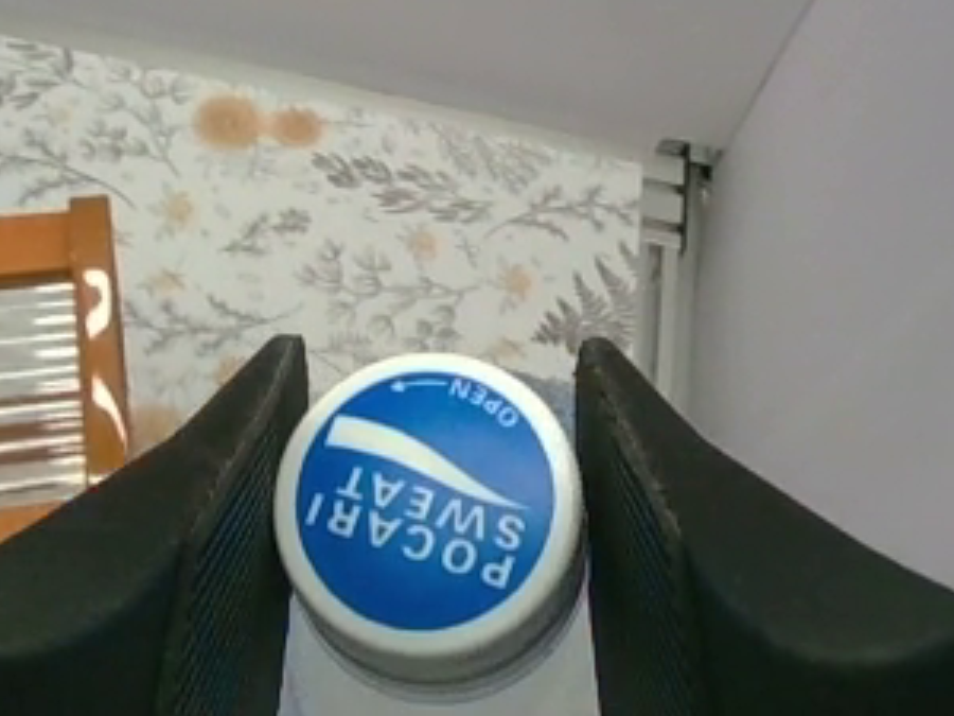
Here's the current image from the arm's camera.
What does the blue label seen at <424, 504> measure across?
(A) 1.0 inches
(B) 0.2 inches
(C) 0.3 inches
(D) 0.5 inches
A

